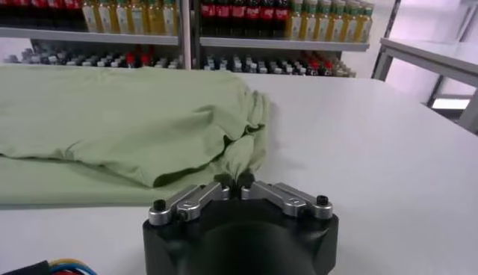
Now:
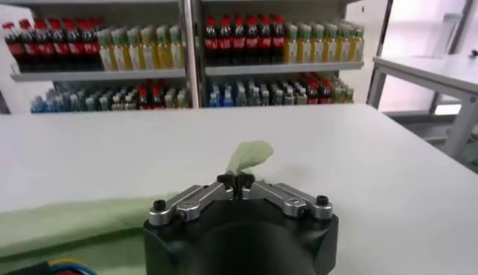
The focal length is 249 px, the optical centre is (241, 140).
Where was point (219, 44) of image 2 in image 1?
[216, 11]
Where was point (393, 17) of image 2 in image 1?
[404, 1]
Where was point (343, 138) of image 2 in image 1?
[354, 113]
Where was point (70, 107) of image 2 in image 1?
hidden
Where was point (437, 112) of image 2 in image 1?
[435, 106]
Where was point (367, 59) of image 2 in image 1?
[373, 41]
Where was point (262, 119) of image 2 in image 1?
[260, 87]
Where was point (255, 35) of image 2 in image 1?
[257, 5]
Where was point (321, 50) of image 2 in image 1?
[326, 27]
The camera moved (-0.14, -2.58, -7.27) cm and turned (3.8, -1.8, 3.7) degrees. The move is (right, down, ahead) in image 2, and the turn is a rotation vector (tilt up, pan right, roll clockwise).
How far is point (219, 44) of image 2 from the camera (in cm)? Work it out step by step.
In image 1: (216, 11)
Lens distortion: small
Without the rotation = (216, 11) rotated by (-3.8, 1.8, -3.7) degrees = (217, 33)
Disparity in y = 33 − 44 = -11 px
Pixels from centre = 33 − 140 = -107 px
Depth = (focal length × move down − pixels from centre × move ahead) ÷ disparity = (249 × (-2.58) − (-107) × (-7.27)) ÷ (-11) = (-642.42 − 777.89) ÷ (-11) = -1420.31 ÷ (-11) = 129.1 cm
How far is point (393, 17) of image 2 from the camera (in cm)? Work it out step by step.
In image 1: (404, 1)
Lens distortion: small
Without the rotation = (404, 1) rotated by (-3.8, 1.8, -3.7) degrees = (401, 9)
Disparity in x = 401 − 393 = 8 px, too small to triangulate
Depth by eye ≈ 187.0 cm
